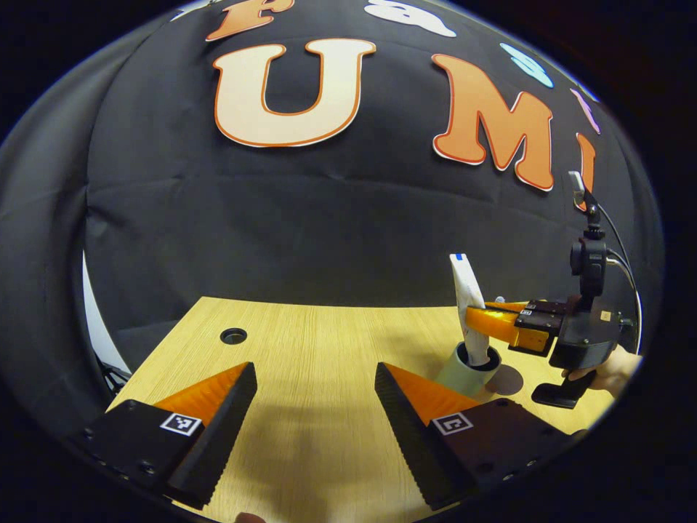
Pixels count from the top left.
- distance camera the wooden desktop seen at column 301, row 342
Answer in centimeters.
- 42.0 centimeters
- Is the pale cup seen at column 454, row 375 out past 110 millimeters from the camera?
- yep
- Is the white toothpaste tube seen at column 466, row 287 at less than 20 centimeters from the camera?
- nope
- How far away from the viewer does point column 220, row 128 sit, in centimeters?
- 30.6 centimeters
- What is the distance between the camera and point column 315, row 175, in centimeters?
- 38.2 centimeters
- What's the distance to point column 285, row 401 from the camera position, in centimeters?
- 28.0 centimeters
